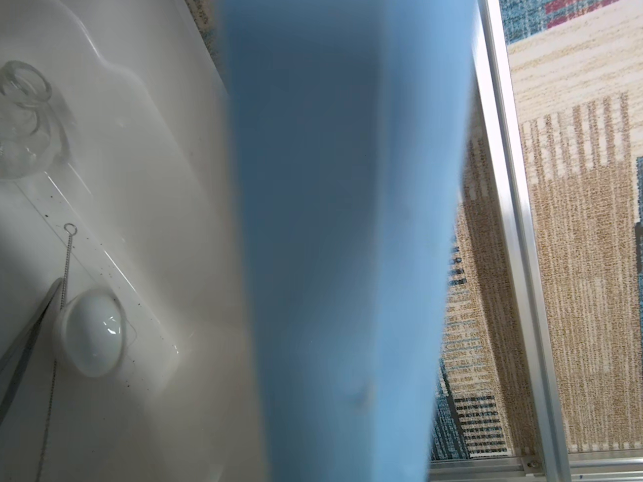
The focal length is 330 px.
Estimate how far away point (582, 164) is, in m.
0.37
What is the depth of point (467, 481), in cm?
55.3
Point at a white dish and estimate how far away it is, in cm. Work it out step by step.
Location: (92, 332)
Edge pixels: (81, 293), (97, 377)
Apparent span = sqrt((97 - 81)^2 + (377 - 293)^2) = 86 px
Physical span ≈ 6.5 cm
Depth = focal length * physical span / apparent span = 330 * 6.5 / 86 = 24.9 cm
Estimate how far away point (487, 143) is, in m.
0.34
